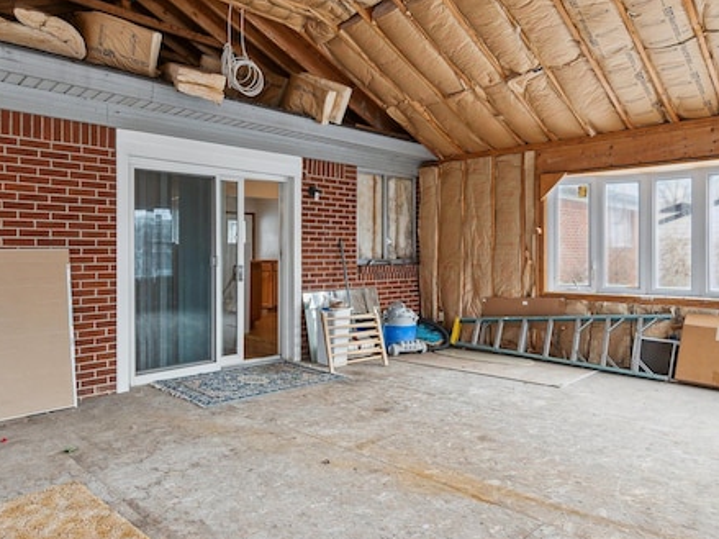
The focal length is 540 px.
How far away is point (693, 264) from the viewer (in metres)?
5.63

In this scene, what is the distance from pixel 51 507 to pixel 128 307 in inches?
96.4

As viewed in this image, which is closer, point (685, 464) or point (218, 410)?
point (685, 464)

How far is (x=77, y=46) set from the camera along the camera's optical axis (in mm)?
4253

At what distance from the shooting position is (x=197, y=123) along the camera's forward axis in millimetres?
5237

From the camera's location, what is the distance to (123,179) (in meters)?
4.88

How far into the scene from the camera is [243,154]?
5692mm

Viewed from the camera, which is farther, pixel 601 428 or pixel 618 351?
pixel 618 351

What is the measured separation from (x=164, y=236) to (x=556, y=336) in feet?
14.8

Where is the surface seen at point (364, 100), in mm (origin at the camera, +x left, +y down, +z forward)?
(-62, -2172, 6943)

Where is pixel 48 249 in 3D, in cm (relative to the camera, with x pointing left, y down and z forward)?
(256, -16, 446)

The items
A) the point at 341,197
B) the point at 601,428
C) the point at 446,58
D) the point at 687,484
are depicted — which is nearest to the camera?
the point at 687,484

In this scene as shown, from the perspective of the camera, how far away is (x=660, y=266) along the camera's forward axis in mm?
5879

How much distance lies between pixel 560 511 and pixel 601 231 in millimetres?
4317

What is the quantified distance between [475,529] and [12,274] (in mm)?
3853

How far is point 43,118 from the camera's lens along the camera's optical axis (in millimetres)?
4431

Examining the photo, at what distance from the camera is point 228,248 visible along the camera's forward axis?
5701 millimetres

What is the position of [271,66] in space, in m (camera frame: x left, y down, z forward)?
(1.05, -2.42, 6.40)

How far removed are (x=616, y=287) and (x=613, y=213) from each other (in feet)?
2.76

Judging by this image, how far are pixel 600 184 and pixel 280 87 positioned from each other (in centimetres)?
384

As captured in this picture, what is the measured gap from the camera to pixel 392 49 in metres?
5.36

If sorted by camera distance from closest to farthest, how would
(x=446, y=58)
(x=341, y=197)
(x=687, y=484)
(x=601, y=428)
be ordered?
1. (x=687, y=484)
2. (x=601, y=428)
3. (x=446, y=58)
4. (x=341, y=197)

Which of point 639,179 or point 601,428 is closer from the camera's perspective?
point 601,428
